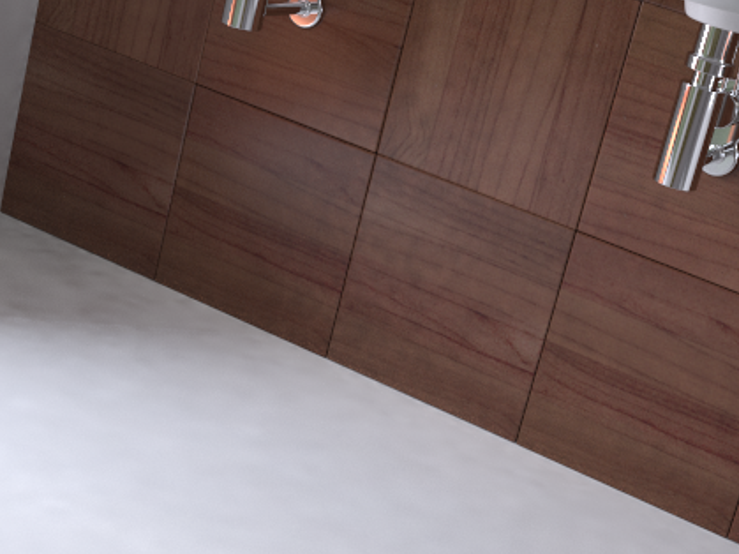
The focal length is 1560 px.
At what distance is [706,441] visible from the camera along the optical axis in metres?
2.03

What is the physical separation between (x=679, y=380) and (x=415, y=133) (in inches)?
19.5

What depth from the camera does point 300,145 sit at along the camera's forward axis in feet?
7.40

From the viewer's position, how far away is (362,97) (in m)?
2.19

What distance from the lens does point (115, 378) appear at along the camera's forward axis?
2.08 m

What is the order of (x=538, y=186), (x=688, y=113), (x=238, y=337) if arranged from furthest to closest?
(x=238, y=337) → (x=538, y=186) → (x=688, y=113)

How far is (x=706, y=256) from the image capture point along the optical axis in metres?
1.98

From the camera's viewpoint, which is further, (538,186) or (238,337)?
(238,337)

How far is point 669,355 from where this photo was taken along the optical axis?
6.66 ft

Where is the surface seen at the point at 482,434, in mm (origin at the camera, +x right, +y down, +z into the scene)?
(157, 218, 2175)

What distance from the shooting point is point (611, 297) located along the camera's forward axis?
2.06 m

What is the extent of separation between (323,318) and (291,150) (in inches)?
9.7

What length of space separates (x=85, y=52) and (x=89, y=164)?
0.17 m

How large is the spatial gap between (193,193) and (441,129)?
0.43 m

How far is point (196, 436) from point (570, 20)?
0.71 m

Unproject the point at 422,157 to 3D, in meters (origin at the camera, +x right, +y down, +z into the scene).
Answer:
(0.07, -0.16, 2.16)

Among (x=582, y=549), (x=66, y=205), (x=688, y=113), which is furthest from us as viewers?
(x=66, y=205)

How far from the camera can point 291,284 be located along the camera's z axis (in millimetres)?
2306

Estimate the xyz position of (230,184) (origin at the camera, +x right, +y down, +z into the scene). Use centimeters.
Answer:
(-20, -14, 233)

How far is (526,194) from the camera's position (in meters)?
2.09

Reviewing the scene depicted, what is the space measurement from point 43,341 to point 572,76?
787 mm

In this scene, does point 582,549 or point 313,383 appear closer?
point 582,549

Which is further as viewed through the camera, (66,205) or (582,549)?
(66,205)
